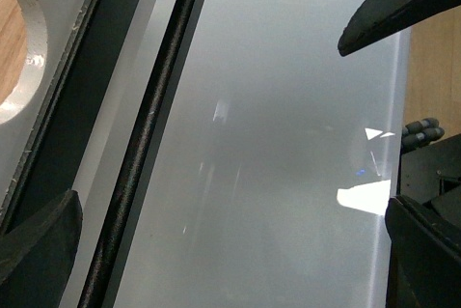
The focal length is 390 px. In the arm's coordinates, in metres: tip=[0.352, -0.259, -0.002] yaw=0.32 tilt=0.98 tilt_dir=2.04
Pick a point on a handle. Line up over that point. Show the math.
Handle: pixel (159, 101)
Spot straight below the gripper: (261, 268)
Offset right in the image ≈ -0.023 m
Offset up in the image ≈ 0.036 m
Image right, in the arm's axes = (cos(yaw), sin(yaw)) = (cos(0.32), sin(0.32)) = (0.949, 0.315)
Image up, in the arm's axes = (-sin(yaw), cos(yaw)) = (-0.315, 0.949)
Move = offset right × image right + offset up × image up = -0.023 × (0.949, 0.315) + 0.036 × (-0.315, 0.949) = (-0.033, 0.027) m
Goal = tip + move = (0.352, -0.259) + (-0.033, 0.027) = (0.319, -0.232) m
Distance to move = √((-0.033)² + 0.027²) = 0.043 m
Lined up to begin with (within 0.02 m)? 0.043 ≥ 0.02, so no
